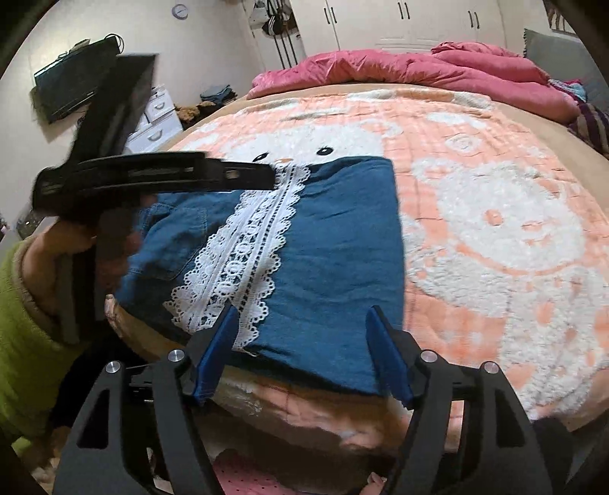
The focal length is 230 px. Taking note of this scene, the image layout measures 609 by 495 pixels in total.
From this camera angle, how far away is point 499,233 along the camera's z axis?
0.151 meters

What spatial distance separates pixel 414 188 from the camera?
222 millimetres

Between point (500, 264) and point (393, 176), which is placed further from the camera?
point (393, 176)

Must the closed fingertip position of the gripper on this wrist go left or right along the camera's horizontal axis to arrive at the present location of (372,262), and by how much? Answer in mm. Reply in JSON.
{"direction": "right", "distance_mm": 47}

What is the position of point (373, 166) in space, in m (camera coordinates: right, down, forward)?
(0.073, -0.085, 0.220)

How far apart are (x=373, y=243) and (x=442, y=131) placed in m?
0.318

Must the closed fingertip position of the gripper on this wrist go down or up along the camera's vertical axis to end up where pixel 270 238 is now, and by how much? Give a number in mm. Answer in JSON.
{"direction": "up", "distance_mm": 46}

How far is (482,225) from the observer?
6.40 inches

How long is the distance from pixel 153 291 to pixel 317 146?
318 millimetres

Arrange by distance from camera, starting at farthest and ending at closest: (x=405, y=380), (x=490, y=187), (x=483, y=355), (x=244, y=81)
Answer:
(x=244, y=81), (x=490, y=187), (x=483, y=355), (x=405, y=380)

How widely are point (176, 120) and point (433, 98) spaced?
1764 millimetres

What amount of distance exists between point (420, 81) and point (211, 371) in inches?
41.85

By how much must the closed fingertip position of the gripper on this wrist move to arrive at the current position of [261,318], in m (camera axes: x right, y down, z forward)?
(-0.028, 0.008, 0.016)

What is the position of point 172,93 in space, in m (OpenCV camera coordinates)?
(-1.277, -1.548, 1.640)

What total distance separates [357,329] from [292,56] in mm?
3614

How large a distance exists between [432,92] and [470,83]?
35.2 centimetres

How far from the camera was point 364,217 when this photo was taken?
0.178 m

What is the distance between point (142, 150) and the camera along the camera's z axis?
4.037 feet

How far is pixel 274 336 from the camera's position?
0.135 meters

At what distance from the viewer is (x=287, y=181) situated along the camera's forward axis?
243 mm

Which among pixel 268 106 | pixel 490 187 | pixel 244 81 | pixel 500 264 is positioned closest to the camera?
pixel 500 264

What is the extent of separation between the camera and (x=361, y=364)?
113 mm

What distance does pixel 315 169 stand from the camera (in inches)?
9.46

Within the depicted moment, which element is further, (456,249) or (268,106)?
(268,106)

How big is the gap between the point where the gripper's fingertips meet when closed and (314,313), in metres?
0.021

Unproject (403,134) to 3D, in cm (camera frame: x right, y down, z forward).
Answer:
(16.7, -19.2, 32.7)

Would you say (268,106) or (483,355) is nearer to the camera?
(483,355)
